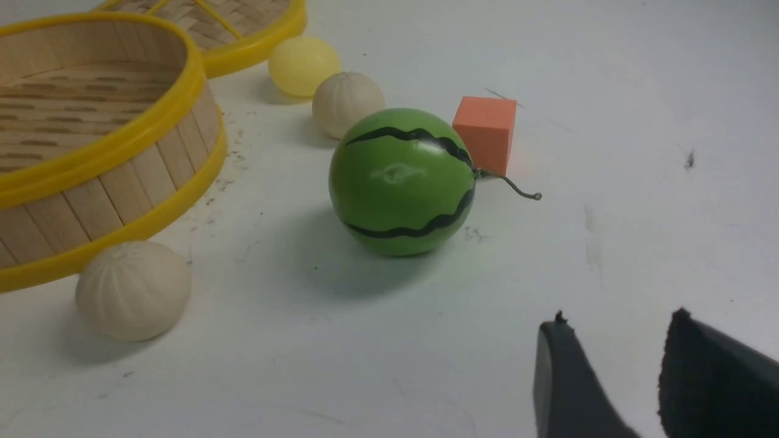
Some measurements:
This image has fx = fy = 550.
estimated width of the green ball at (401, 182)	6.9cm
